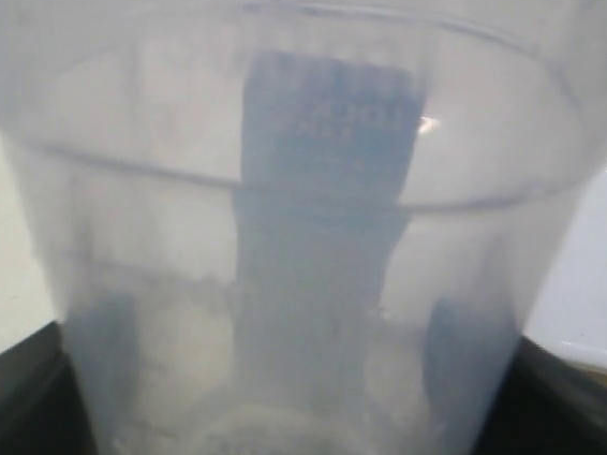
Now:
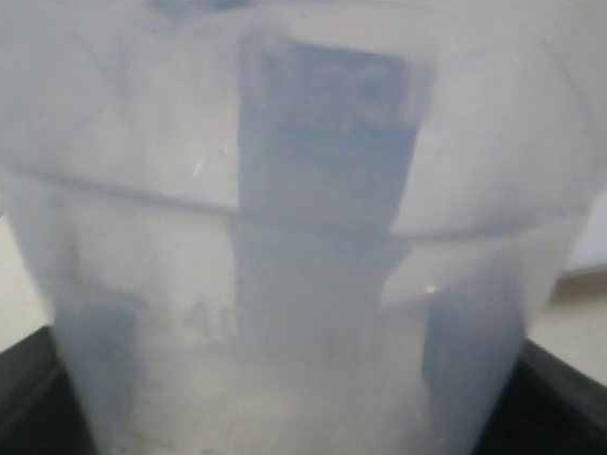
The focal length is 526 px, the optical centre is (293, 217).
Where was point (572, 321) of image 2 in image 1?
hidden
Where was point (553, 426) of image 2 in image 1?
on the gripper
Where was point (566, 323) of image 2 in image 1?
hidden
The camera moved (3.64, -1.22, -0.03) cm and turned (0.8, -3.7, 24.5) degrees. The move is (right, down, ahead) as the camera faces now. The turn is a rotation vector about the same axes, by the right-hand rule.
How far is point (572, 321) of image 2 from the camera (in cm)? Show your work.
Match in image 1: hidden, so can't triangulate
Estimated depth ≈ 16.2 cm
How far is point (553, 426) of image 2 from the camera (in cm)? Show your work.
Match in image 1: it moves with the camera, so can't triangulate
Estimated depth ≈ 7.9 cm
